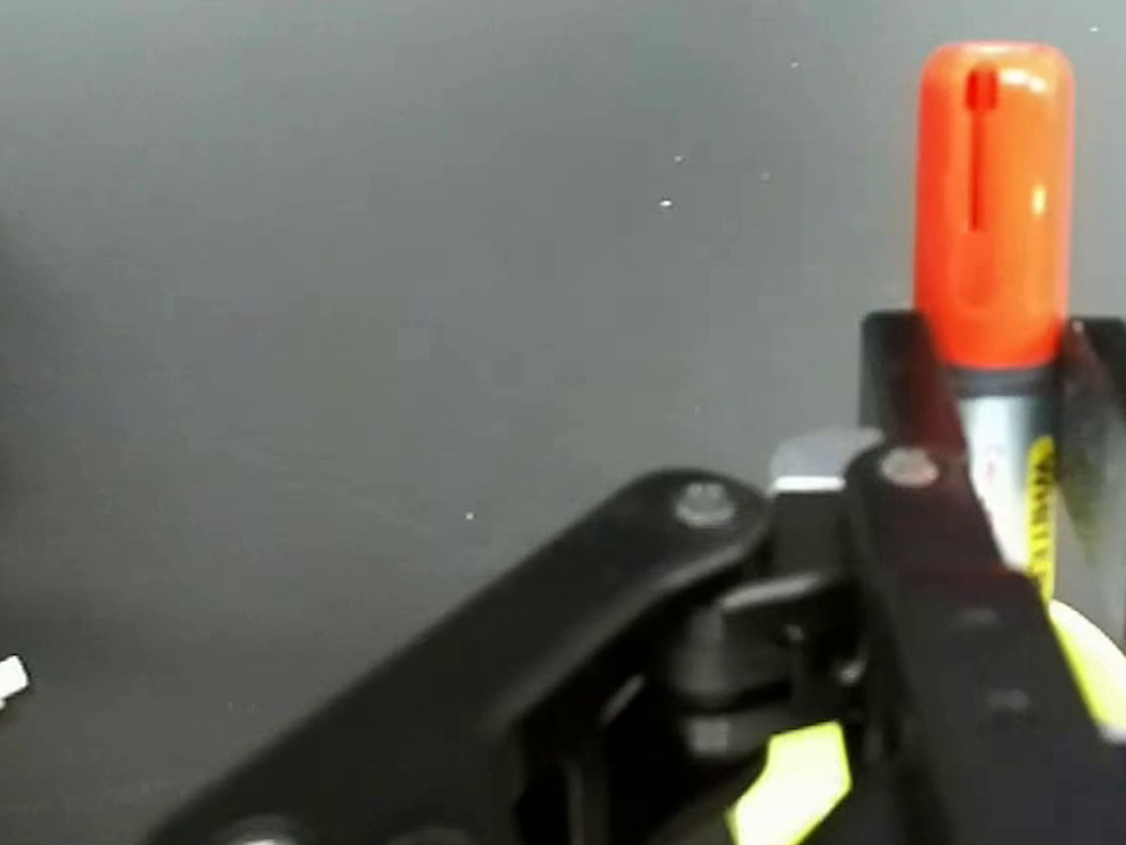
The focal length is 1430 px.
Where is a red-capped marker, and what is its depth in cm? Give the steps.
Pixel: (998, 86)
Edge pixels: (924, 316), (1067, 319)
Span in the image = √((1067 - 924)² + (319 - 316)²) = 143 px
Real span ≈ 1.7 cm
Distance = focal length · real span / span in the image = 1430 · 1.7 / 143 = 17.0 cm
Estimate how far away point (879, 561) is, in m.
0.111
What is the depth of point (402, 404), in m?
0.369
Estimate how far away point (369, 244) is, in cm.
37.4
